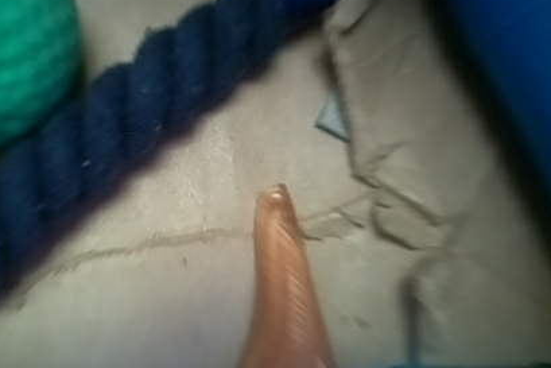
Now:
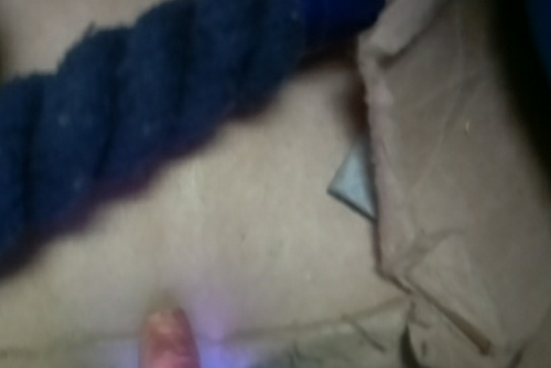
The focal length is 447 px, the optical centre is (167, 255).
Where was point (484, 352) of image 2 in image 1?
[431, 222]
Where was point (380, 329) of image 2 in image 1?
[358, 212]
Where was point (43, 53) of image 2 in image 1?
[113, 51]
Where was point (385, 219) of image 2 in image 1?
[355, 139]
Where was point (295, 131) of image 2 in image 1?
[289, 86]
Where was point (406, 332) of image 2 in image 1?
[375, 212]
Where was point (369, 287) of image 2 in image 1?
[349, 187]
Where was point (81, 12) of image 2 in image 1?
[135, 19]
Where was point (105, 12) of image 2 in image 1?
[152, 18]
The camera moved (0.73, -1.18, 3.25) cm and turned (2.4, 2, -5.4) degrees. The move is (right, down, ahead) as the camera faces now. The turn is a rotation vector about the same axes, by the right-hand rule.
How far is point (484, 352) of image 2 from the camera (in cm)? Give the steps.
In image 1: (431, 222)
Lens distortion: too large to triangulate
Depth by eye ≈ 6.3 cm
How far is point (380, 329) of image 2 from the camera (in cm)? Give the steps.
In image 1: (358, 212)
Lens distortion: small
With the camera's turn undone = (358, 212) rotated by (-2.4, -2, 5.4) degrees = (342, 248)
Parallax in y = 248 − 329 = -81 px
Pixels from centre = 248 − 255 = -7 px
Depth = (focal length × move down − pixels from centre × move ahead) / parallax = (447 × (-1.18) − (-7) × 3.25) / (-81) = (-527.46 − (-22.75)) / (-81) = -504.71 / (-81) = 6.2 cm
